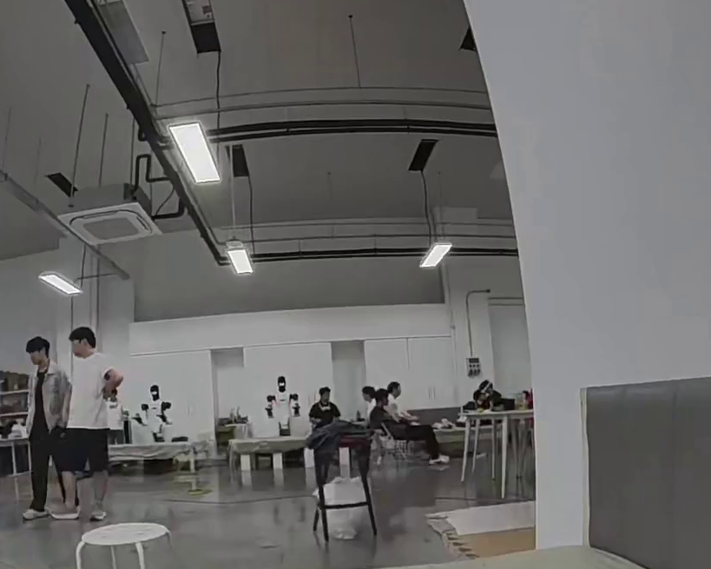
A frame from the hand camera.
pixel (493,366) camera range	757cm
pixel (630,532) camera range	84cm
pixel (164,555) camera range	260cm
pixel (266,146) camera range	785cm
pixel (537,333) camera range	155cm
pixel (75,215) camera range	521cm
